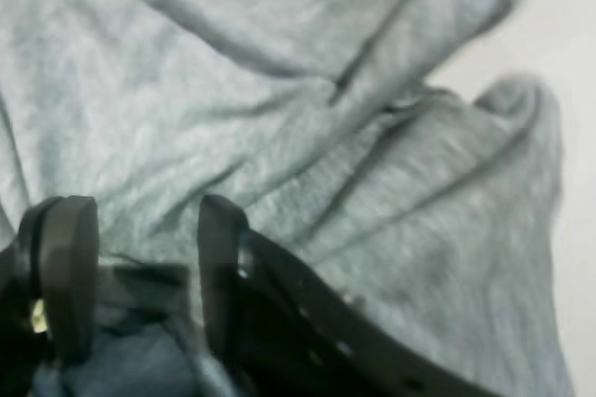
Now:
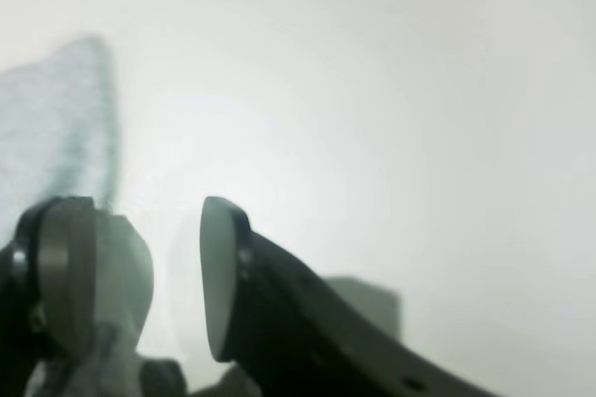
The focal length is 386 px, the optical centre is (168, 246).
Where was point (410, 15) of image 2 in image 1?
out of view
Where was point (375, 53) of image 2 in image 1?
out of view
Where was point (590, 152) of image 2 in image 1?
out of view
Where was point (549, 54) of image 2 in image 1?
out of view
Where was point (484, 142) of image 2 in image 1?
out of view
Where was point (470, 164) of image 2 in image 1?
out of view
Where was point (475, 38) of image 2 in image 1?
out of view
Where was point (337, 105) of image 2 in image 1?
out of view
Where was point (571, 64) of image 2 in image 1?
out of view
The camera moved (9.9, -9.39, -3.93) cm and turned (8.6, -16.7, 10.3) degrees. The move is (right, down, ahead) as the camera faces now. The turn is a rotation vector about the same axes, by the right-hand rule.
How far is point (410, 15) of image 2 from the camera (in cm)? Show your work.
In image 1: out of view, so can't triangulate
Estimated depth ≈ 11.0 cm
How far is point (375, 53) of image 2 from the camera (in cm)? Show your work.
In image 1: out of view, so can't triangulate
Estimated depth ≈ 11.2 cm
